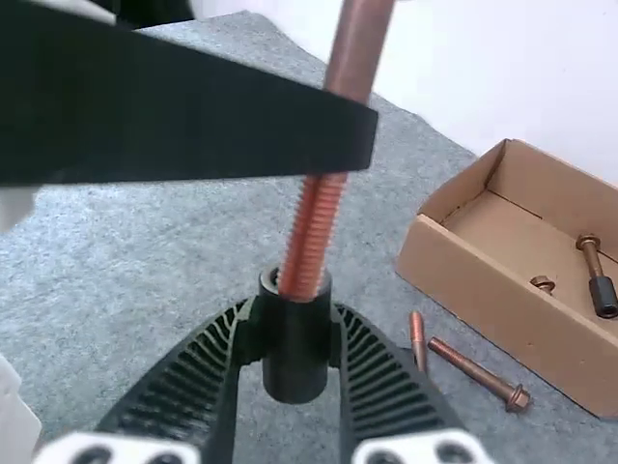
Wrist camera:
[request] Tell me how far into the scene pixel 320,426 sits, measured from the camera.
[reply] Roughly 10.9 inches
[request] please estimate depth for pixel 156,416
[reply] Roughly 3.2 inches
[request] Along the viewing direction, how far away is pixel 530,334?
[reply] Roughly 12.3 inches
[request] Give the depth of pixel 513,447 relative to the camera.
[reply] Roughly 11.3 inches
